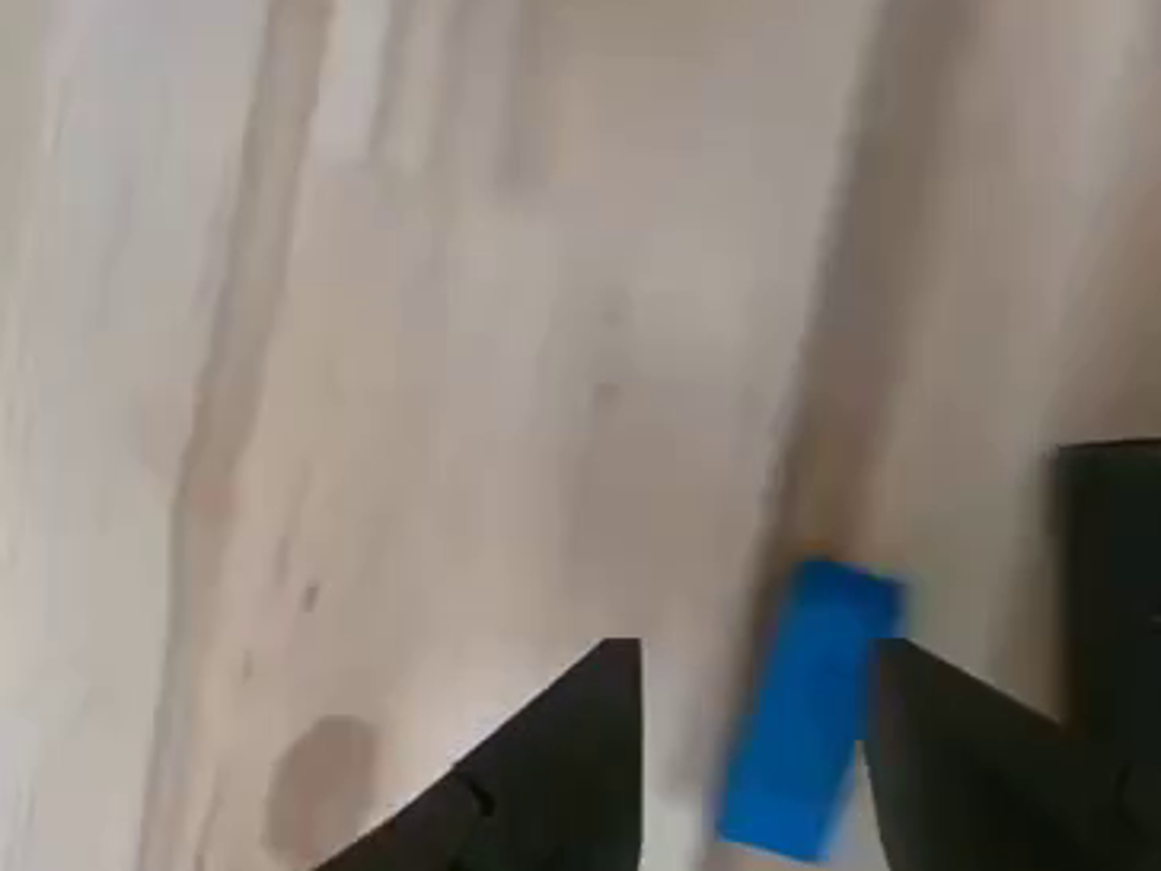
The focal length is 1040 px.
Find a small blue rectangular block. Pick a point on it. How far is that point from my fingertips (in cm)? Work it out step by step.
Where the fingertips would meet: pixel (766, 678), depth ≈ 10.9 cm
Small blue rectangular block: pixel (808, 709), depth ≈ 17.3 cm
Ahead = object depth - fingertip depth = 17.3 - 10.9 = 6.4 cm
Right of the fingertips ≈ 1.3 cm
Down from the fingertips ≈ 1.6 cm
Distance = sqrt(ahead^2 + right^2 + down^2) = sqrt(6.4^2 + 1.3^2 + 1.6^2) = 6.7 cm
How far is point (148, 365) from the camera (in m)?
0.172
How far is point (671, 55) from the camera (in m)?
0.171
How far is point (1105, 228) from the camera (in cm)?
17.5
